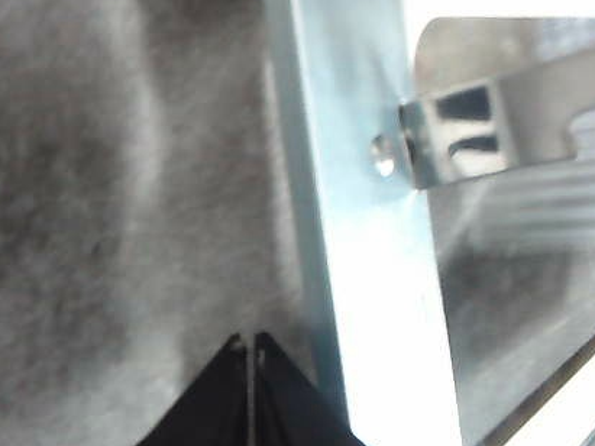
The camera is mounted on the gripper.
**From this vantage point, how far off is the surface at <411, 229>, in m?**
0.130 meters.

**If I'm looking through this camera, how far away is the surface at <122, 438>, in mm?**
128 millimeters.

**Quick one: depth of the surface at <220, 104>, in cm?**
14.1 centimeters.

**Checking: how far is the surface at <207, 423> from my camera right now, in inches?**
3.4 inches.

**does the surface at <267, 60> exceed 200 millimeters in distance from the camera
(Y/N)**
N.

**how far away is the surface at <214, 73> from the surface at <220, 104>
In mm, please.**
7 millimeters.

